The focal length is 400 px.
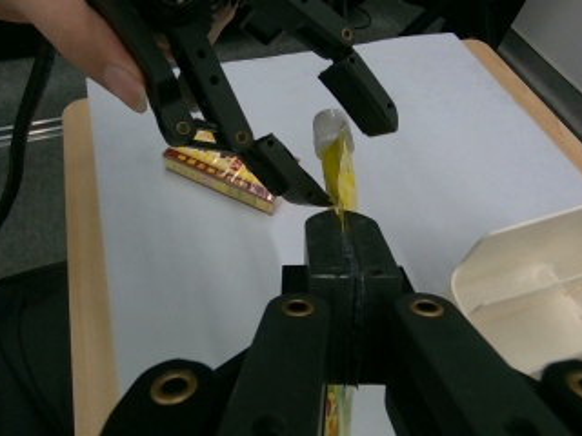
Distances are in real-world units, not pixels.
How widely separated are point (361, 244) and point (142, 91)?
10.4cm

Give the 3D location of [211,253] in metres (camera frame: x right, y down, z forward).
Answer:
(-0.070, 0.031, 0.352)

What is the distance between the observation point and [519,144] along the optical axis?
17.56 inches

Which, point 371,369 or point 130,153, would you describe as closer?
point 371,369

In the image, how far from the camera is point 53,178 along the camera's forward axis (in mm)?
1162

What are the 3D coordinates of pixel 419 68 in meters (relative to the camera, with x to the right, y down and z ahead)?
(0.169, -0.198, 0.514)

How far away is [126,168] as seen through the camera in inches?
15.74

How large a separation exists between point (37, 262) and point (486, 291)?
3.482 ft

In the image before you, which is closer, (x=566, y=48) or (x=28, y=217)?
(x=28, y=217)

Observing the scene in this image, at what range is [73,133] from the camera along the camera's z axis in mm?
444

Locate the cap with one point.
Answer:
(330,124)

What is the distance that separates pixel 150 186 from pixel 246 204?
9.7 cm

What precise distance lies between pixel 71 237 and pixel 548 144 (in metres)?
0.520

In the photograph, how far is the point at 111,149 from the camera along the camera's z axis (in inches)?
16.25

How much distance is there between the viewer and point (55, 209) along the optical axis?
3.620 ft

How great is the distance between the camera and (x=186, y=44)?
147mm

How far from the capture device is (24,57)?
1419 mm

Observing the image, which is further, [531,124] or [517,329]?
[531,124]
